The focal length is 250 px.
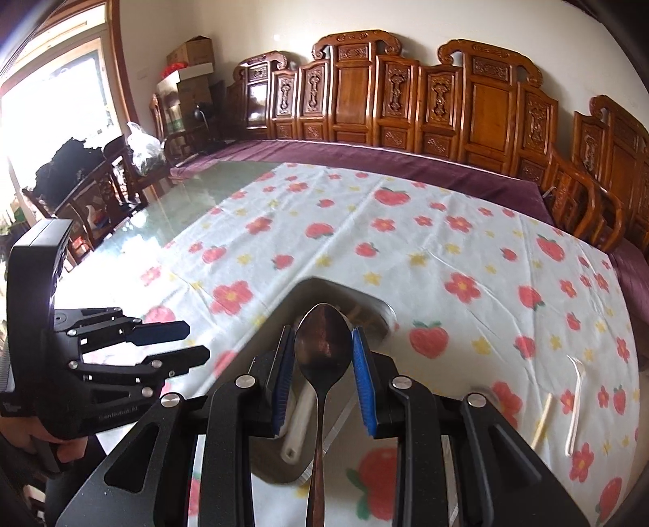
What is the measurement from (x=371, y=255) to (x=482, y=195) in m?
0.634

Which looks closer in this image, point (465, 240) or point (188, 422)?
point (188, 422)

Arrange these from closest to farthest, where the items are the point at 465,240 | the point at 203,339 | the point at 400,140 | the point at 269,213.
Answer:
the point at 203,339
the point at 465,240
the point at 269,213
the point at 400,140

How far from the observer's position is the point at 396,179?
0.579 m

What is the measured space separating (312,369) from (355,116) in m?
1.334

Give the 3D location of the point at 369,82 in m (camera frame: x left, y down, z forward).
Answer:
(-0.233, -0.963, 0.975)

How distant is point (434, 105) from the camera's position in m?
0.881

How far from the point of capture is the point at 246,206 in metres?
0.548

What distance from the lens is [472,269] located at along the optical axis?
0.342 m

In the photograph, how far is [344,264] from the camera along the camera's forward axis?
0.378 meters

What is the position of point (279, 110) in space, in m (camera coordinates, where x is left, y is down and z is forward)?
(0.277, -1.031, 1.318)

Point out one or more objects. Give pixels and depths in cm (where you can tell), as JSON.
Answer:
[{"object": "metal spoon", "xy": [323, 345], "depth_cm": 11.3}, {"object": "white plastic fork", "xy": [576, 401]}]

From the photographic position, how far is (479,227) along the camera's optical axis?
41.6cm

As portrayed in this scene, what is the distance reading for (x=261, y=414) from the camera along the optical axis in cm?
6.6

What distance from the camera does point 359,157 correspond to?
3.300ft

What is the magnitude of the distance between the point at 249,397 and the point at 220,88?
2183mm

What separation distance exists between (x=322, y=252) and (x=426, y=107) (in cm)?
102.1
